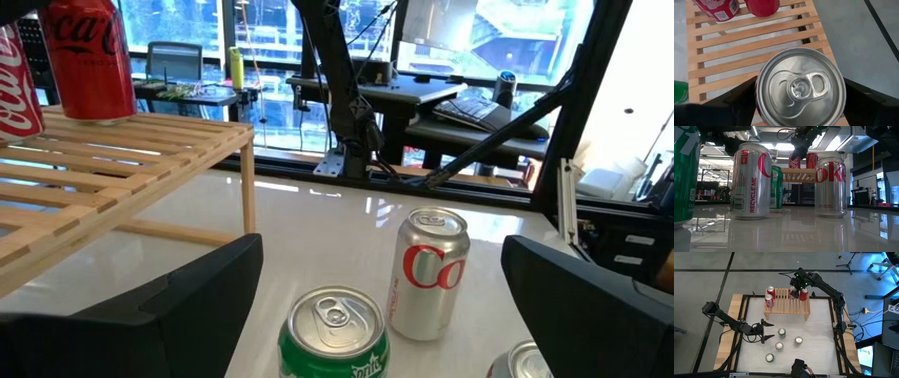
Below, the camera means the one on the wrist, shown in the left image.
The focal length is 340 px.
**I need the actual distance from point (415, 354) to the green can at (335, 336), not the on-screen one. Roughly is fine. Say it as you would aloud.**
eighteen centimetres

**Which object has the greater depth, point (267, 110) or the green can at (335, 336)?**
point (267, 110)

**Is point (258, 95) less than 170 centimetres away from where the picture was taken? Reply YES or NO.**
NO

**In the actual world, point (39, 123) is how far from point (294, 358)? Roughly is fine. Say it as you would aloud.**
thirty centimetres

